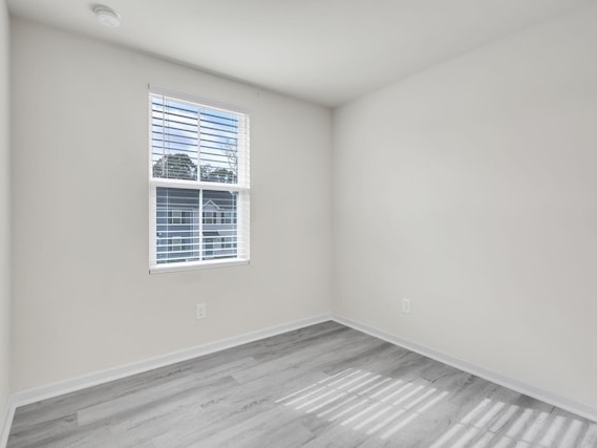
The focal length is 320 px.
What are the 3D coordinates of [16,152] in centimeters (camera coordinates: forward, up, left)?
(202, 45, 179)

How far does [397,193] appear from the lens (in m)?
3.06

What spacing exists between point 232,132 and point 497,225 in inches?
92.1

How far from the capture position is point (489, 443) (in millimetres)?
1723

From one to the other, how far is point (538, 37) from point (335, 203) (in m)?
2.22

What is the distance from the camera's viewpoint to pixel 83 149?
2.25m

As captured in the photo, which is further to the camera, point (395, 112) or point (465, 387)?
point (395, 112)

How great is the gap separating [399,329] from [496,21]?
253 centimetres

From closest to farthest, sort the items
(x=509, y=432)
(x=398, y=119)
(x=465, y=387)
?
(x=509, y=432), (x=465, y=387), (x=398, y=119)

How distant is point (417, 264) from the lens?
9.51ft

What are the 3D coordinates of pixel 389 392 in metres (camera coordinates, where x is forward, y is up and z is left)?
(2.22, -1.17, -0.63)

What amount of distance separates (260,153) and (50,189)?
5.61 ft

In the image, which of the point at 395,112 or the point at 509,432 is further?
the point at 395,112

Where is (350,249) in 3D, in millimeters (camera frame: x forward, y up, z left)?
(3560, -278, -580)

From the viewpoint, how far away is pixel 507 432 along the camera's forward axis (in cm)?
180

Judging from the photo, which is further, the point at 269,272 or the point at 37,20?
the point at 269,272

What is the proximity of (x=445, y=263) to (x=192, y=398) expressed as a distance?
2.17 m

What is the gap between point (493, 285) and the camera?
2375 mm

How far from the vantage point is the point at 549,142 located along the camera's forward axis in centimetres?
210

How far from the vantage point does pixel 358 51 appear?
248 centimetres

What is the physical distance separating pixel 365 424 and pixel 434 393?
2.04 ft

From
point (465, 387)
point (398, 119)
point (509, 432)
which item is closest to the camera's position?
point (509, 432)

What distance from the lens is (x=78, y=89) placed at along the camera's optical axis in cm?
223
